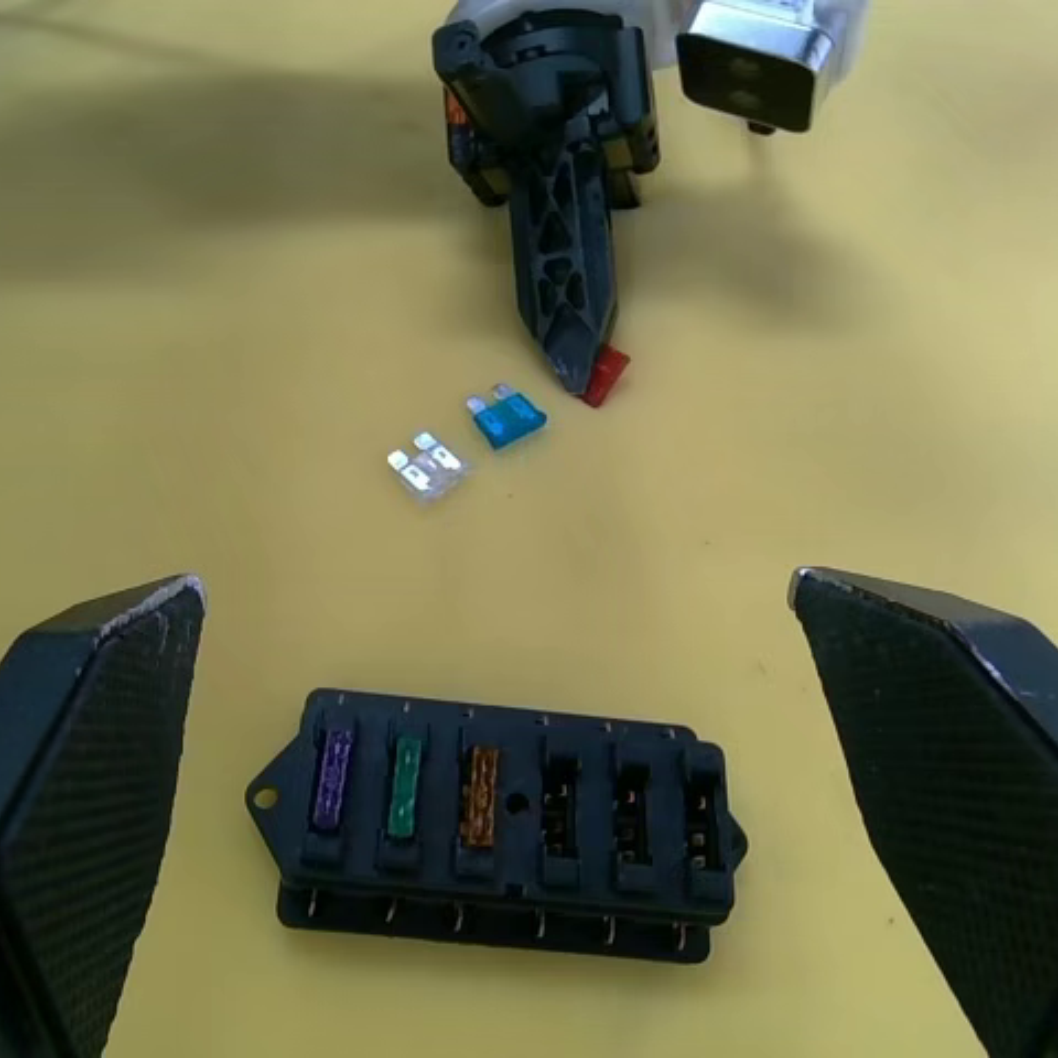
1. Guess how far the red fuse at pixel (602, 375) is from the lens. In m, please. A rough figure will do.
Estimated at 0.26 metres.
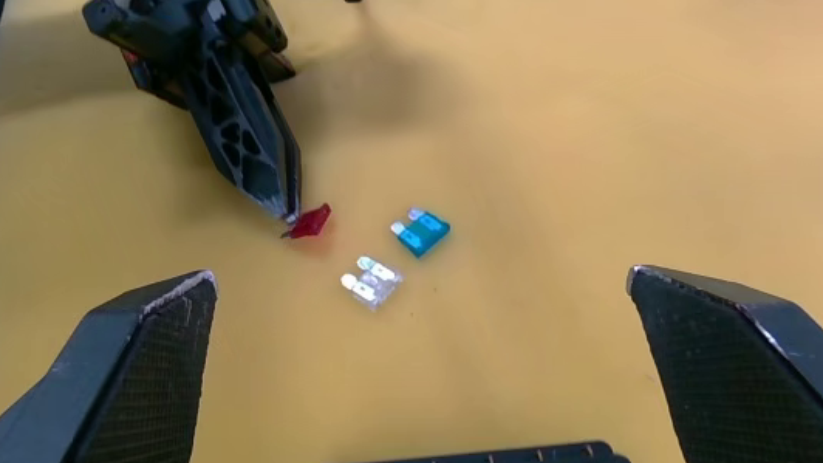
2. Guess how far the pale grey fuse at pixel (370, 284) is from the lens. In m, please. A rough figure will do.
Estimated at 0.23 metres.
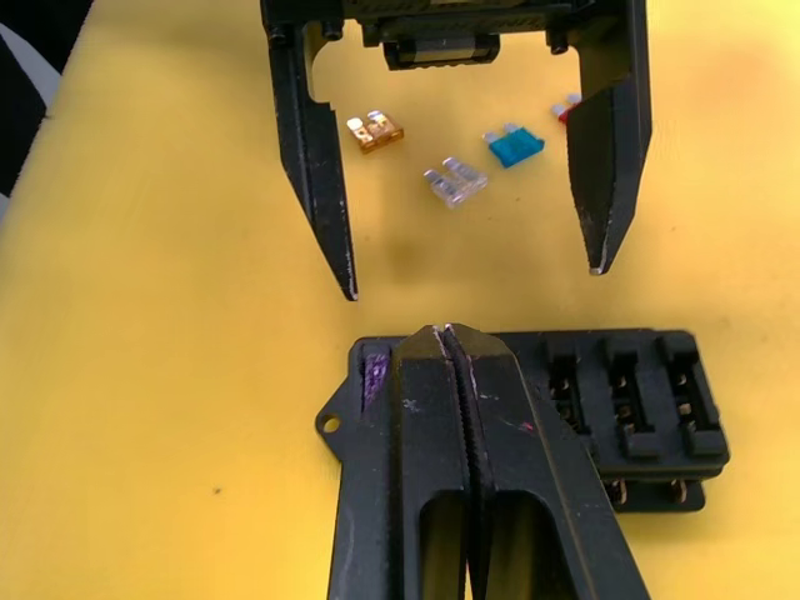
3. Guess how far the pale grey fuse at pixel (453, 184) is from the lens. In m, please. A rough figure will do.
Estimated at 0.18 metres.
